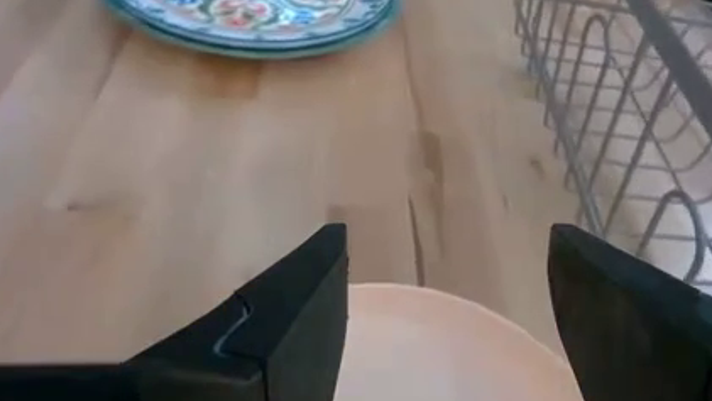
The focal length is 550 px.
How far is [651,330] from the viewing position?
68 mm

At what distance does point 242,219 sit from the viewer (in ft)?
0.910

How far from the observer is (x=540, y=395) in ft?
0.743

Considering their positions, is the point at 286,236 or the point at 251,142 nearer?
the point at 286,236

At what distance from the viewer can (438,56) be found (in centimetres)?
40.0

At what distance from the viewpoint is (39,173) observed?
0.922 ft

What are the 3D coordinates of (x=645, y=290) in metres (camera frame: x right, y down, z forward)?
(0.040, 0.013, 0.074)

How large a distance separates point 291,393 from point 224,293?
185mm

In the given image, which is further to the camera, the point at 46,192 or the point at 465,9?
the point at 465,9

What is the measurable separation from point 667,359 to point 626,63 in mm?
430

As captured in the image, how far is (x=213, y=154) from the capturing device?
304 mm

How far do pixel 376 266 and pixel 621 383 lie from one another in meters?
0.193

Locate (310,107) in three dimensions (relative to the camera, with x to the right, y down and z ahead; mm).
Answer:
(-27, -58, 341)

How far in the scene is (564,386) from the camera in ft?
0.742

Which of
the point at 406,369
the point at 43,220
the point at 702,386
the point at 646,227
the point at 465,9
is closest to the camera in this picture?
the point at 702,386

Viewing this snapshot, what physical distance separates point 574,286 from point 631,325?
0.061 feet

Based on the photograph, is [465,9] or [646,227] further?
[465,9]

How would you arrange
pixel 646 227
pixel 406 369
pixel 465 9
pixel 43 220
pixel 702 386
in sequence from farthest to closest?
1. pixel 465 9
2. pixel 646 227
3. pixel 43 220
4. pixel 406 369
5. pixel 702 386

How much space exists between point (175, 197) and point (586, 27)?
1.162ft

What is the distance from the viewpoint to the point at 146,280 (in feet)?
0.819

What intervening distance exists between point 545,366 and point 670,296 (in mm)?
170

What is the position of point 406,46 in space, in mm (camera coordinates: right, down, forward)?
(38, -115, 403)

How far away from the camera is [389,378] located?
23.0 cm
